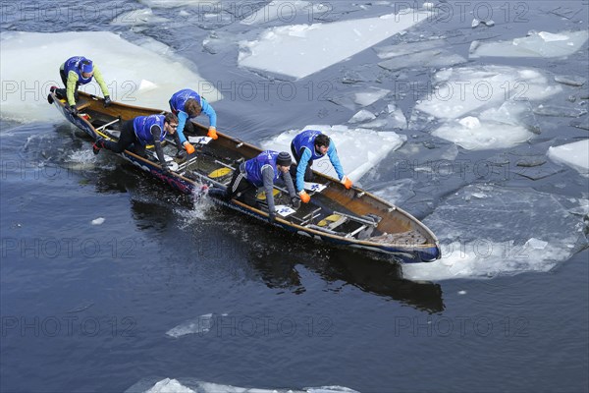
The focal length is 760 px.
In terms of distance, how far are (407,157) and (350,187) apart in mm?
2643

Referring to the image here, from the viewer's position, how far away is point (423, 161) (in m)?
16.2

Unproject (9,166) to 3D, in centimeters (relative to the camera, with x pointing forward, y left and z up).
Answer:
(1731, 652, 68)

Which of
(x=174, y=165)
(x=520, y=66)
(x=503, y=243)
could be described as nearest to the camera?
(x=503, y=243)

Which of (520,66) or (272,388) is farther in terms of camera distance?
(520,66)

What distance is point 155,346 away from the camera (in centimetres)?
1194

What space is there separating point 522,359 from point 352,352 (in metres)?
2.51

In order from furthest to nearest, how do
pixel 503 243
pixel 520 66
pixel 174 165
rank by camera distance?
1. pixel 520 66
2. pixel 174 165
3. pixel 503 243

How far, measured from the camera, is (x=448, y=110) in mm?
18016

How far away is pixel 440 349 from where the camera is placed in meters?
11.6

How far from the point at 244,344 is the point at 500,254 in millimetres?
4752

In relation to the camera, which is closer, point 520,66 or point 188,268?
point 188,268

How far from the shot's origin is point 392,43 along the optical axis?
71.8 feet

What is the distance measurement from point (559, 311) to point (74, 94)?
11.8 meters

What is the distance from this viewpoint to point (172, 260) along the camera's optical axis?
13961mm

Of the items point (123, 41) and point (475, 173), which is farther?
point (123, 41)

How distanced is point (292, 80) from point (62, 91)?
597 cm

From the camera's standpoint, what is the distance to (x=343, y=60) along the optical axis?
21094 mm

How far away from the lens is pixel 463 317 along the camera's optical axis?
39.8 feet

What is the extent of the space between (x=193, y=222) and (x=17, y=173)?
4.83m

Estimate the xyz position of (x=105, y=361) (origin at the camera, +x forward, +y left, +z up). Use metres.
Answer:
(11.73, 2.93, -2.55)

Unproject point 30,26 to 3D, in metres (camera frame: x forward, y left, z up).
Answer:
(24.91, 8.67, 5.60)

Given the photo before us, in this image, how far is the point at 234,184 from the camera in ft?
46.7
